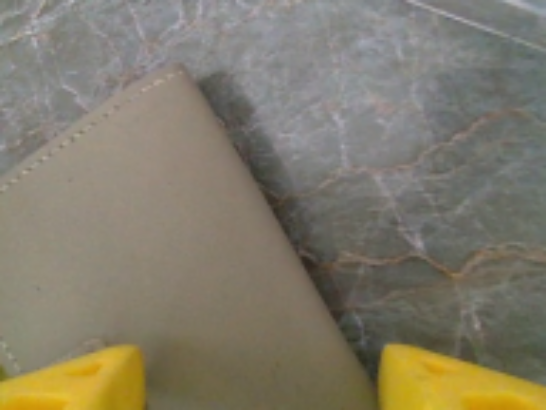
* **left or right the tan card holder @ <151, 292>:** left
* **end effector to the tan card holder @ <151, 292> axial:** 0.9 cm
